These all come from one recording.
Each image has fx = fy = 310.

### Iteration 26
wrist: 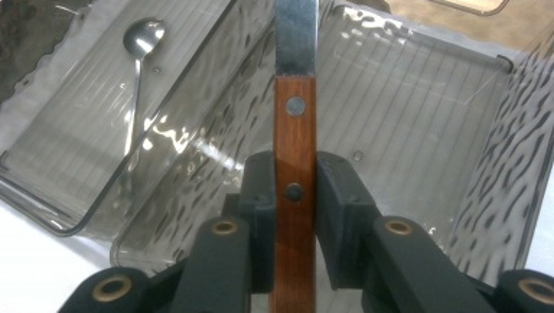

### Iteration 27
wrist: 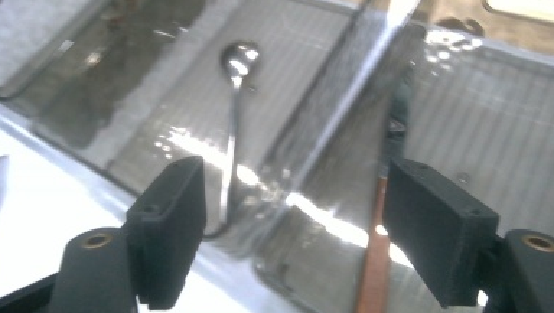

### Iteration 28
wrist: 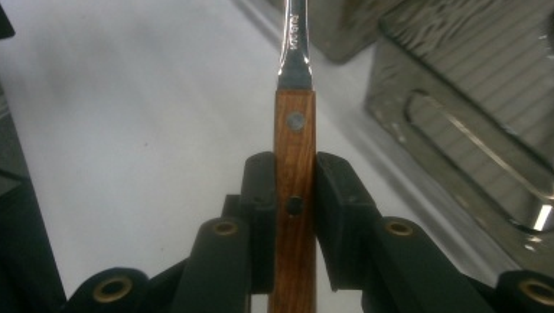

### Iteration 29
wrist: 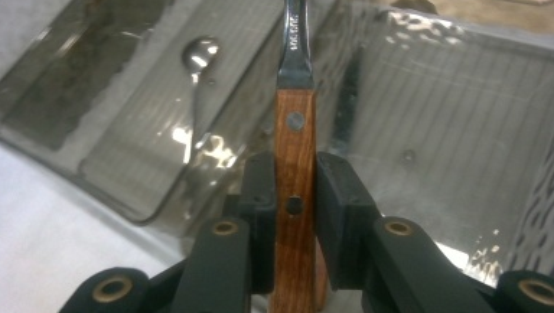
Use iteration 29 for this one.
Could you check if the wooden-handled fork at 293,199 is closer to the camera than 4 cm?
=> no
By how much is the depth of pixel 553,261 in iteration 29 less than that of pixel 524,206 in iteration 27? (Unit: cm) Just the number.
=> 6.4
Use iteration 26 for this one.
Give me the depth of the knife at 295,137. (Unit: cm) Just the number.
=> 8.3
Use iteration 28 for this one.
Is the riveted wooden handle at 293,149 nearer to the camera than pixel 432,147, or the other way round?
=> riveted wooden handle at 293,149
